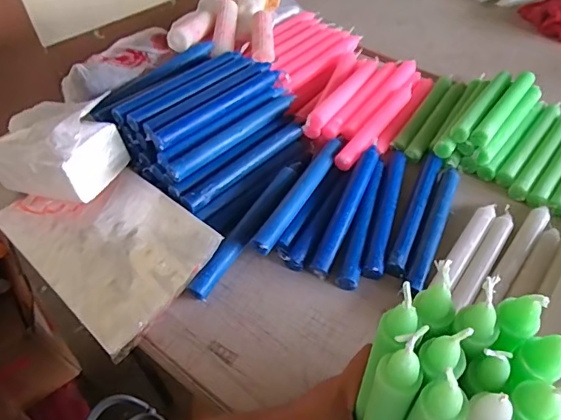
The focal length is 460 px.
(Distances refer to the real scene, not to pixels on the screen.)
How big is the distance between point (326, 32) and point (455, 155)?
0.345m

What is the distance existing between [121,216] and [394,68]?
461mm

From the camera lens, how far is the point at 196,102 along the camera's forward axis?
60.0 centimetres

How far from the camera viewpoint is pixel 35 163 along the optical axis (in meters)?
0.538

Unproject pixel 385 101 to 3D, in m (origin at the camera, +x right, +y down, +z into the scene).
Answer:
(0.150, -0.155, 0.648)

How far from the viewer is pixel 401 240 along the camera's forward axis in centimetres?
49.5

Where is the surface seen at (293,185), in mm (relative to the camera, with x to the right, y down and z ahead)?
(16, -29, 538)

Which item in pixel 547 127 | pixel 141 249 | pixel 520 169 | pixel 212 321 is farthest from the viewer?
pixel 547 127

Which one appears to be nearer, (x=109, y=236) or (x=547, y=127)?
(x=109, y=236)

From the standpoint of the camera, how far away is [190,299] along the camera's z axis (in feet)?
1.547

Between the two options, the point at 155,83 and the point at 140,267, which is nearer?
the point at 140,267

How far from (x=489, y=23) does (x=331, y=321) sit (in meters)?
0.736

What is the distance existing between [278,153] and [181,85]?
0.524 feet

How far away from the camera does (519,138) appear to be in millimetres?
605

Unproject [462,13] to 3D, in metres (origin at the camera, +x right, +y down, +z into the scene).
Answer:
(0.364, -0.393, 0.907)

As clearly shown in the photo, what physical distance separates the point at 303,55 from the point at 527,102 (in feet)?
1.121

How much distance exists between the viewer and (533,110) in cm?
64.8

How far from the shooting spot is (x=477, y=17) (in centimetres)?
89.5

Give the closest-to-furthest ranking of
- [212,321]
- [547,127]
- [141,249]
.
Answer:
[212,321]
[141,249]
[547,127]

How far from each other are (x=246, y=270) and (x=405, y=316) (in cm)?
29.6

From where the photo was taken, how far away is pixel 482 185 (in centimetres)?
57.9

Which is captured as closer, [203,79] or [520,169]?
[520,169]

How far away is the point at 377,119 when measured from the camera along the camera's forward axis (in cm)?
61.7
